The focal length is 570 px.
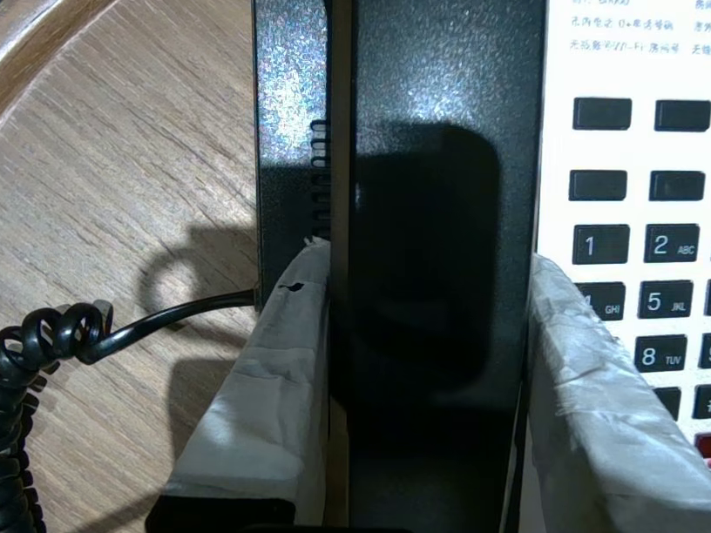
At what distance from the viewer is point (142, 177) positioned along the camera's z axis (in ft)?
0.581

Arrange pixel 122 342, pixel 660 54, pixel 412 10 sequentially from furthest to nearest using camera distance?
1. pixel 122 342
2. pixel 660 54
3. pixel 412 10

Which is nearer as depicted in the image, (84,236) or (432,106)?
(432,106)

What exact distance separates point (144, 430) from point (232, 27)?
12.9 centimetres

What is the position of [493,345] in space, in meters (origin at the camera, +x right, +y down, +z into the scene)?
(0.029, 0.017, 0.116)

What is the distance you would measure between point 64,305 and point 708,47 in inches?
7.64

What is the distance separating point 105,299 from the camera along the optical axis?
0.176m

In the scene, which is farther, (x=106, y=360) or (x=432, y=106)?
(x=106, y=360)

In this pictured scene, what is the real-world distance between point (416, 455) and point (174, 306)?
3.74 inches

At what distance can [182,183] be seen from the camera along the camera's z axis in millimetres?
178

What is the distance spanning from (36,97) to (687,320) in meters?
0.201

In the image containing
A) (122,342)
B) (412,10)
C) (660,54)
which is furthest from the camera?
(122,342)

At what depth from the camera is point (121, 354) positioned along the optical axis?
0.577 feet

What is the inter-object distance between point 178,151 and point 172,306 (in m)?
0.049

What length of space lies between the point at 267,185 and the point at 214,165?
28 millimetres

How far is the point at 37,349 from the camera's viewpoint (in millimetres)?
158

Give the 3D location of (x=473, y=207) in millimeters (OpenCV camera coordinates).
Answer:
(24, -12, 112)

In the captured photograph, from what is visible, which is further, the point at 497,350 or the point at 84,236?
the point at 84,236

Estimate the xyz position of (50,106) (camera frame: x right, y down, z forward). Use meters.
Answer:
(-0.091, -0.048, 0.174)

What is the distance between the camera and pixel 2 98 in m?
0.171

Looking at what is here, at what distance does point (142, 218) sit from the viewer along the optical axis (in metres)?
0.177

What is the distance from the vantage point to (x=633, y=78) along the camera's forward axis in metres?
0.142

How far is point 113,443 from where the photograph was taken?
0.577ft
